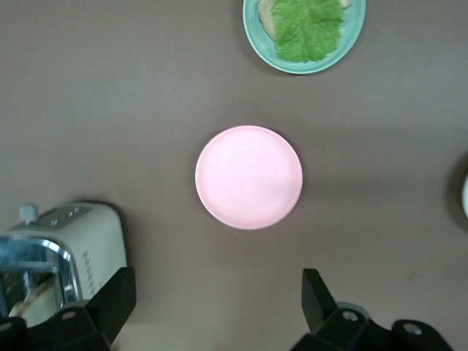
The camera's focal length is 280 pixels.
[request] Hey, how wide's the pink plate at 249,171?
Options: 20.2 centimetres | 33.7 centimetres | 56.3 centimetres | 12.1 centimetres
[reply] 20.2 centimetres
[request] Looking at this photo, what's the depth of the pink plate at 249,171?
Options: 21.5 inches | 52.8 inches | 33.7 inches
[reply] 21.5 inches
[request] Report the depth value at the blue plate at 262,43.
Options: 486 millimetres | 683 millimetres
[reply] 486 millimetres
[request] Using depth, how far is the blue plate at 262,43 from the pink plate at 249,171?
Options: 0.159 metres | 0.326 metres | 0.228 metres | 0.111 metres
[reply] 0.228 metres
